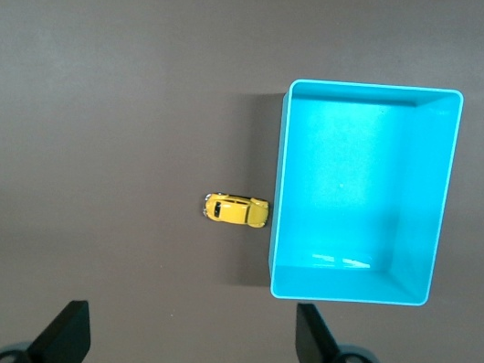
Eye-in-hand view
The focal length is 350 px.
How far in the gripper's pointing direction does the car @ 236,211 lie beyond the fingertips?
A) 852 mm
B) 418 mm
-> B) 418 mm
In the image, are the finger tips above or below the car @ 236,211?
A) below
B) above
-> A) below
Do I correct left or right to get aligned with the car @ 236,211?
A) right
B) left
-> A) right
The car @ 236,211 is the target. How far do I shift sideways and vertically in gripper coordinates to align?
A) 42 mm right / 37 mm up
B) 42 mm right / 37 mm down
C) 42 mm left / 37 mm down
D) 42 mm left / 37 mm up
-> B) 42 mm right / 37 mm down
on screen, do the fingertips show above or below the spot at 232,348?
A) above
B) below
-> A) above
